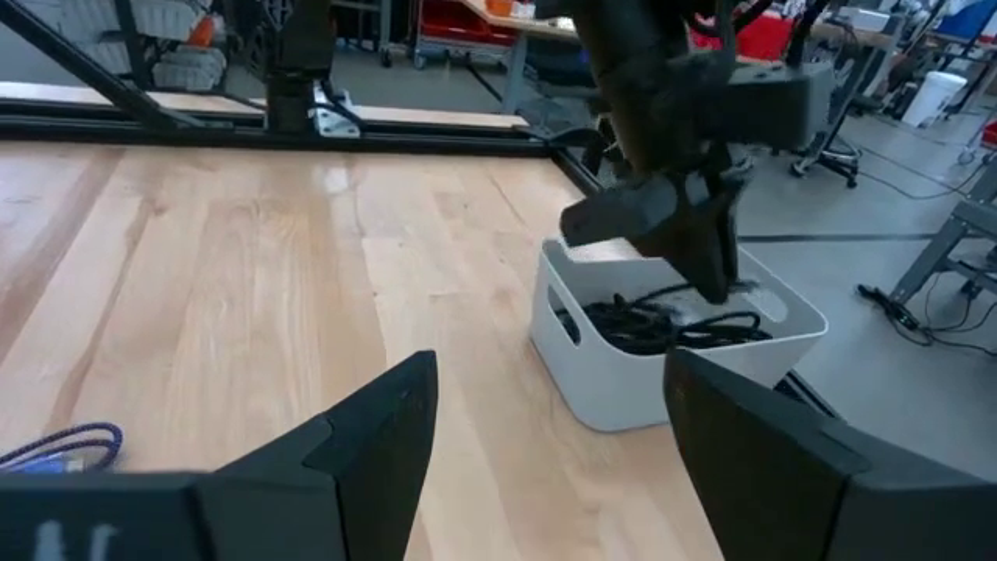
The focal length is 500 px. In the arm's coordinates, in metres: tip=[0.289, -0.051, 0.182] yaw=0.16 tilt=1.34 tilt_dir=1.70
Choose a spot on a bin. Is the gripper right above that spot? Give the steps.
Bin: at (608, 374)
Going straight down, the gripper lands: below the picture
Offset right in the picture ≈ 0.079 m
Offset up in the picture ≈ 0.148 m
Picture right, in the arm's axes = (cos(yaw), sin(yaw)) = (cos(0.16), sin(0.16)) = (0.987, 0.159)
Picture up, in the arm's axes = (-sin(yaw), cos(yaw)) = (-0.159, 0.987)
Move = offset right × picture right + offset up × picture up = 0.079 × (0.987, 0.159) + 0.148 × (-0.159, 0.987) = (0.054, 0.159) m
New position = tip + move = (0.289, -0.051) + (0.054, 0.159) = (0.343, 0.108) m
Length of the move = √(0.054² + 0.159²) = 0.168 m
Lined up (within 0.02 m)? 0.168 ≥ 0.02, so no
